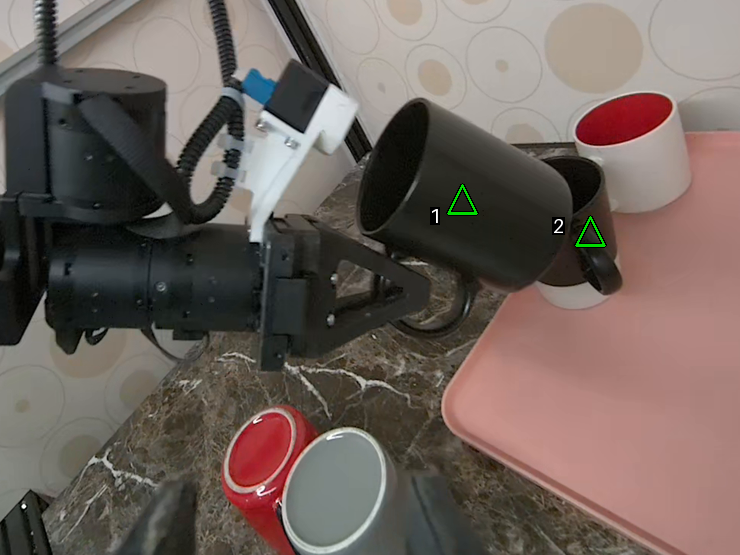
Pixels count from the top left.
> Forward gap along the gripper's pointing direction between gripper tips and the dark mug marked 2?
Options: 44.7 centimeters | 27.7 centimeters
27.7 centimeters
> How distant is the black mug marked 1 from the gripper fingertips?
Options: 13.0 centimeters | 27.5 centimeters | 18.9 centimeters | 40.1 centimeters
18.9 centimeters
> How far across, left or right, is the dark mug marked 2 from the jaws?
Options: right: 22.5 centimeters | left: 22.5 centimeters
right: 22.5 centimeters
